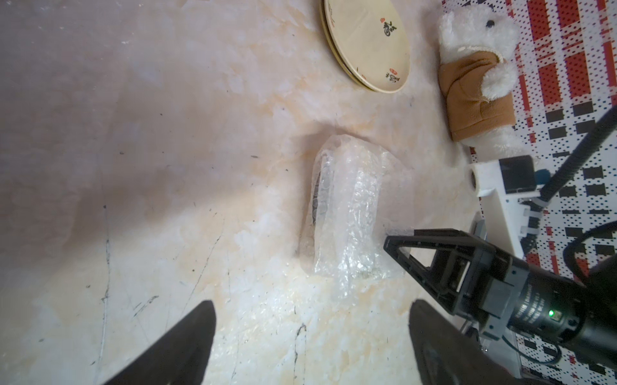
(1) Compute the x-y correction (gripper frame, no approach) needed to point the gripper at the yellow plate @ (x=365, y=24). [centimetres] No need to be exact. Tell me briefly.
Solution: Go 7 centimetres right and 14 centimetres up.
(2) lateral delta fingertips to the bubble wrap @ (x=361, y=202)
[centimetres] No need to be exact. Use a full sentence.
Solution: With respect to the gripper tips, the lateral displacement of the bubble wrap @ (x=361, y=202) is 5 centimetres right.
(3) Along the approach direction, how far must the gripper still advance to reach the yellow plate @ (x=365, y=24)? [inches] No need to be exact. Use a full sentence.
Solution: Ignoring sideways offset, the yellow plate @ (x=365, y=24) is ahead of the fingertips along the approach axis by 11 inches.
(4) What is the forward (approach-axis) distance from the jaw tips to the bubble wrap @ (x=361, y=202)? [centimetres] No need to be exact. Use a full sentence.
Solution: The approach-axis offset between the TCP and the bubble wrap @ (x=361, y=202) is 13 centimetres.
